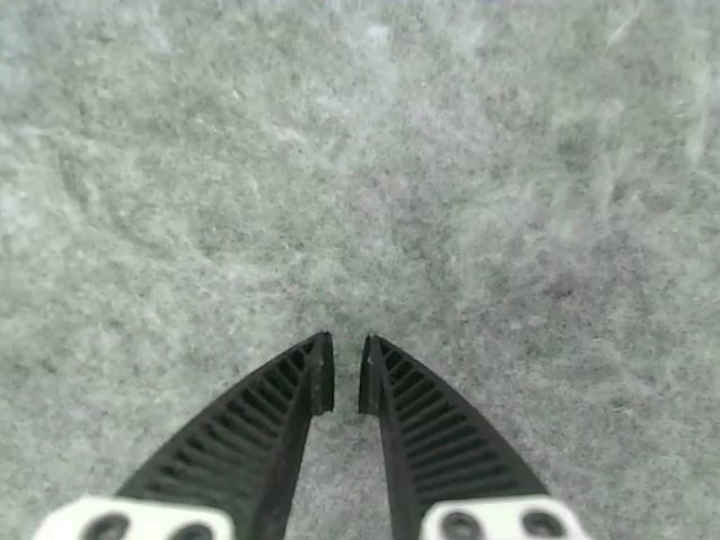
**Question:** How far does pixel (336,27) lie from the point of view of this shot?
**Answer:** about 12.5 cm

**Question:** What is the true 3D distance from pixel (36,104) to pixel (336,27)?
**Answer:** about 7.3 cm

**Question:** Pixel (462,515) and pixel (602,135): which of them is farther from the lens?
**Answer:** pixel (602,135)

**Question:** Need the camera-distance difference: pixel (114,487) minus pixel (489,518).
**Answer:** about 5.2 cm

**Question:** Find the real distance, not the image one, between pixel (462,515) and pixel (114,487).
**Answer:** about 9.3 cm

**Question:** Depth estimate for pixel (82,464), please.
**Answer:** about 12.4 cm

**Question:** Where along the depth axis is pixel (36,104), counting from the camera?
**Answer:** about 11.9 cm

